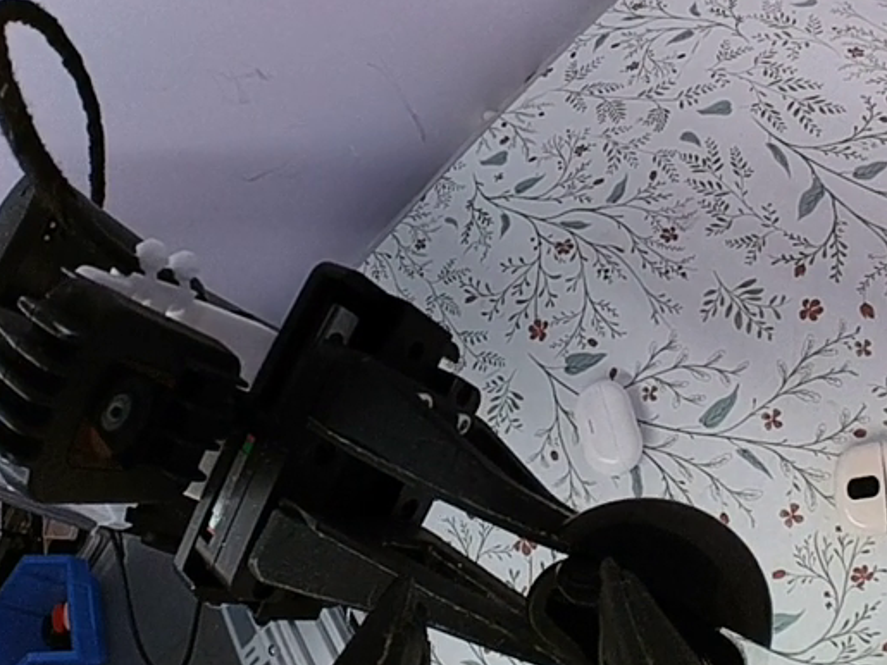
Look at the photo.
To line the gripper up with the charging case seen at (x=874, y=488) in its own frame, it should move 8.0 inches to the right and 4.7 inches down.
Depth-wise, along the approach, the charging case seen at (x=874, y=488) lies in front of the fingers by 5.3 inches.
